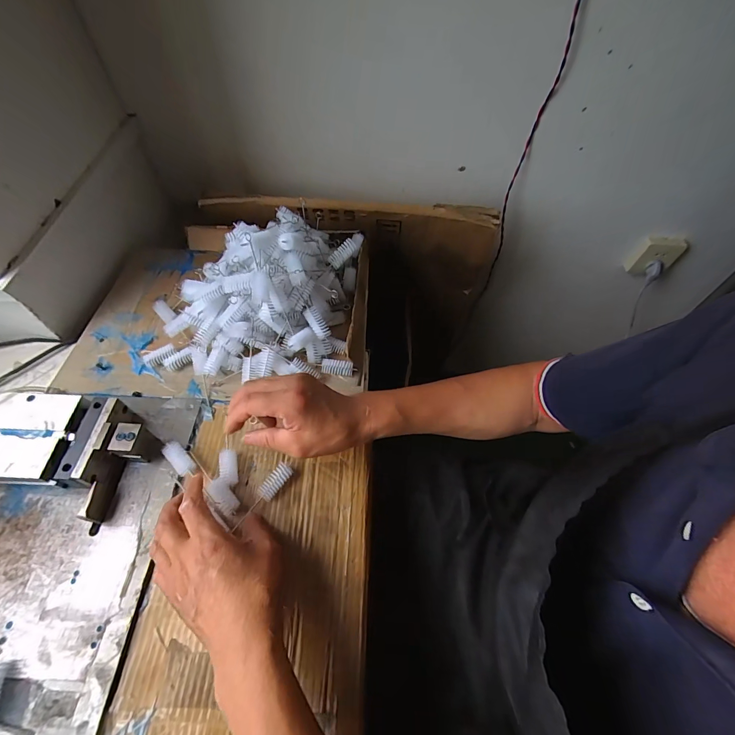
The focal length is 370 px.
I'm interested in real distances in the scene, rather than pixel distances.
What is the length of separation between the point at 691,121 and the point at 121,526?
3.772 ft

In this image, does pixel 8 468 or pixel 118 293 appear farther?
pixel 118 293

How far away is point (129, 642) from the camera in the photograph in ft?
1.095

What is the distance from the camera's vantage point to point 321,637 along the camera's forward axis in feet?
1.133

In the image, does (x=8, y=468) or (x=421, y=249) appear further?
(x=421, y=249)

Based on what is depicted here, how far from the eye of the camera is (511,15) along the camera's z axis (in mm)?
437

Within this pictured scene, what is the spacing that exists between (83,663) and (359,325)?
0.439m

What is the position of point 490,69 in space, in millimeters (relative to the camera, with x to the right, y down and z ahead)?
(174, -421, 516)

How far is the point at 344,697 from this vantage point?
31.7cm

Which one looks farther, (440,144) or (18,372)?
(440,144)

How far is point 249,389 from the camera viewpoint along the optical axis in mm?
370

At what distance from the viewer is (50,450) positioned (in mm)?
387

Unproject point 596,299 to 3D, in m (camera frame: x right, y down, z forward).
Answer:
(0.660, -0.196, 1.054)

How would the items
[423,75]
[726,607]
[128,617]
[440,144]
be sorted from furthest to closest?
[440,144]
[423,75]
[128,617]
[726,607]

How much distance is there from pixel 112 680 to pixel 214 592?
0.138 metres

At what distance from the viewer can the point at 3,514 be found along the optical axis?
15.22 inches

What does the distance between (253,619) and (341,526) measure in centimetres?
13.0

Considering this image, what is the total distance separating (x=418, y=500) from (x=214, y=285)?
1.224 ft

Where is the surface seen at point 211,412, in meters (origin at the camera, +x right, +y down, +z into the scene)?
(-0.196, 0.057, 0.459)

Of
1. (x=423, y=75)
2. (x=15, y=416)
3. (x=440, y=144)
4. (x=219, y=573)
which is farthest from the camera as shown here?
(x=440, y=144)

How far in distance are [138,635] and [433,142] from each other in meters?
0.778

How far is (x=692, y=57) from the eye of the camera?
629 mm

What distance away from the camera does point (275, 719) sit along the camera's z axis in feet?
0.814
